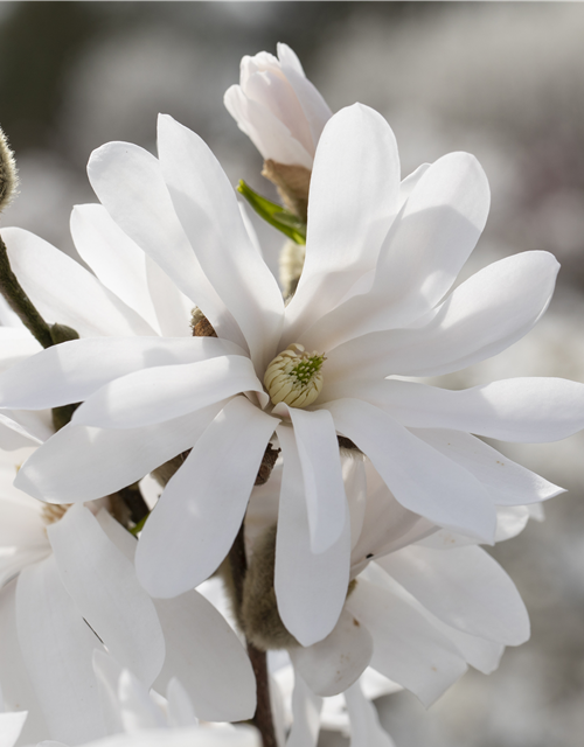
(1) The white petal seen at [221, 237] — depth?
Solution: 15.2 cm
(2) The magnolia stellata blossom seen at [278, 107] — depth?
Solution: 19.5 cm
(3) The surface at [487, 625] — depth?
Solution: 17.6 cm
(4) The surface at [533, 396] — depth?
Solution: 15.4 cm
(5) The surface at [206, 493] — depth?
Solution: 14.2 cm
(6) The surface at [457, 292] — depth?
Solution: 15.8 cm
